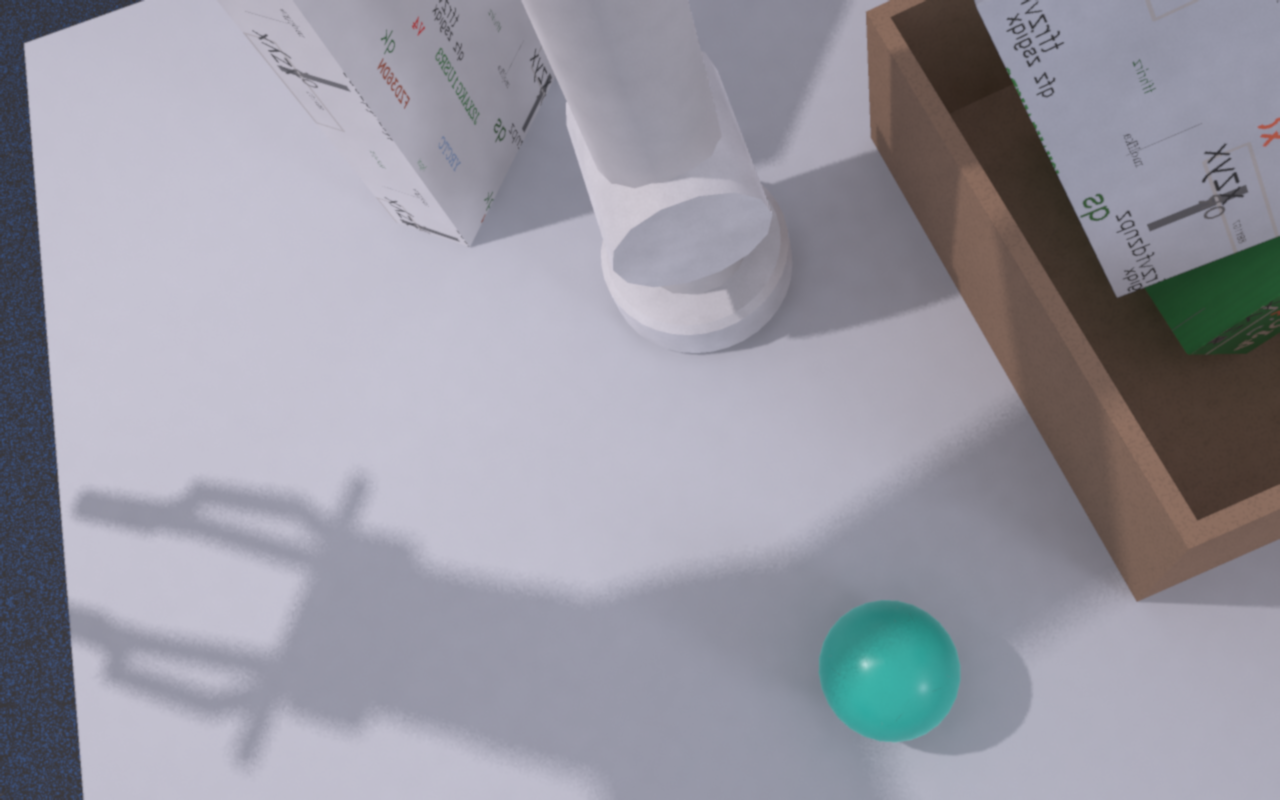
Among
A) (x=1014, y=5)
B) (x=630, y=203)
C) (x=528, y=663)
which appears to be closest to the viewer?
(x=1014, y=5)

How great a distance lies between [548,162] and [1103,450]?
37.8 centimetres

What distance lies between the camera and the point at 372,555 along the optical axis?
0.705m

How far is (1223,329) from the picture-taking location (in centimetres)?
58.8

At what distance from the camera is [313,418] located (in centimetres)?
74.1

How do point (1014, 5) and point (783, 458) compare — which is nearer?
point (1014, 5)

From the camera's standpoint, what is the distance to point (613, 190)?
581 millimetres

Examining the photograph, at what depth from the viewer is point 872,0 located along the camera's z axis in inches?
30.02

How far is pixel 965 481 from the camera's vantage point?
654mm

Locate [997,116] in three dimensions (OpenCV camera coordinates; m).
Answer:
(0.206, -0.163, 0.717)

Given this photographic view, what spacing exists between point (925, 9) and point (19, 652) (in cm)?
142.6

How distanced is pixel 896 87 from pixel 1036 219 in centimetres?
12.5

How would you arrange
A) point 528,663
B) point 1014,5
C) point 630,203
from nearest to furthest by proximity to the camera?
1. point 1014,5
2. point 630,203
3. point 528,663

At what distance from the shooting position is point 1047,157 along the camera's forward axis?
702 millimetres

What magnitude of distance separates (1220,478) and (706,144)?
1.021ft

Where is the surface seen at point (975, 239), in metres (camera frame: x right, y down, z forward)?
(0.165, -0.079, 0.610)

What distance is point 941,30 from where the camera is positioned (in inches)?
25.38

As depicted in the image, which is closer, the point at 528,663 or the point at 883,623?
the point at 883,623

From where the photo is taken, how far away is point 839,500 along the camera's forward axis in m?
0.663

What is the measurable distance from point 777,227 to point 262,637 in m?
0.368

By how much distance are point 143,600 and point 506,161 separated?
33.7 centimetres

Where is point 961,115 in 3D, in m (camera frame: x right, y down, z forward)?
(0.186, -0.165, 0.722)
